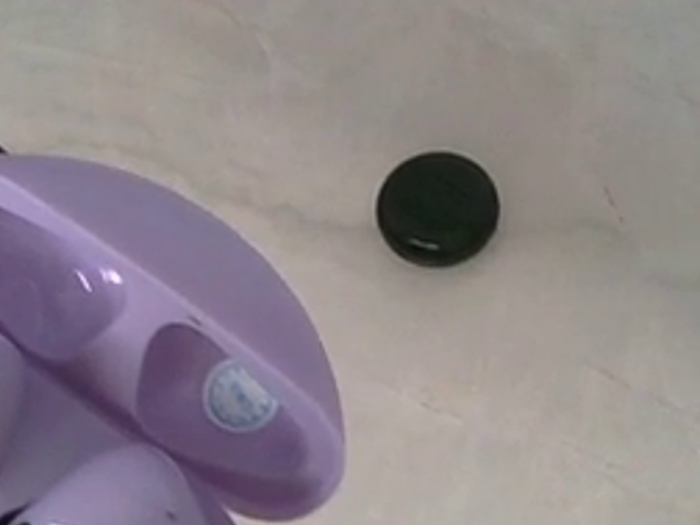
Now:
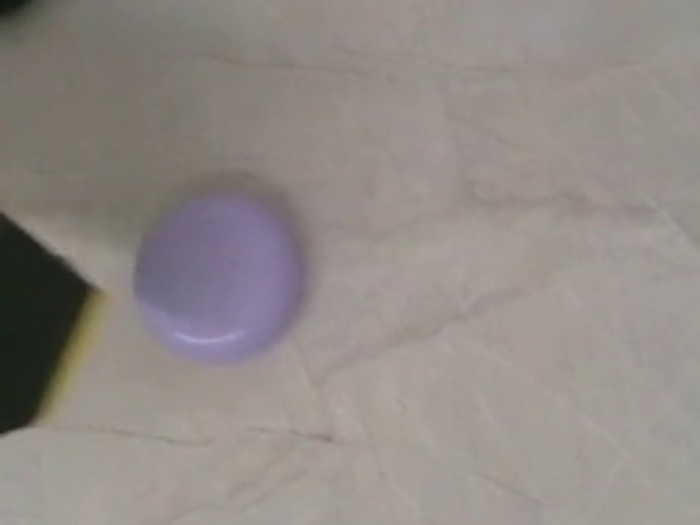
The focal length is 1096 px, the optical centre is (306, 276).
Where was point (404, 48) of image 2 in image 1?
out of view
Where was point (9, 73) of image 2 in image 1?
[422, 315]
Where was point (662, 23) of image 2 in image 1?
out of view
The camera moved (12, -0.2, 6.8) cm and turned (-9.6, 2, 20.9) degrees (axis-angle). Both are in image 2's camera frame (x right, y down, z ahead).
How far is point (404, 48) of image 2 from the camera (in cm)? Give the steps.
Same point in image 1: out of view, so can't triangulate
Estimated depth ≈ 33.5 cm
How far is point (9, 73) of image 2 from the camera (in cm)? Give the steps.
Same point in image 1: (422, 315)
Lens distortion: small
With the camera's turn undone = (422, 315) rotated by (9.6, -2, -20.9) degrees = (358, 97)
Disparity in x = 358 − 9 = 349 px
Pixels from centre = 358 − 306 = 52 px
Depth = (focal length × move right − pixels from centre × move ahead) / disparity = (1096 × 12 − 52 × 6.8) / 349 = (13152 − 353.6) / 349 = 12798.4 / 349 = 36.7 cm
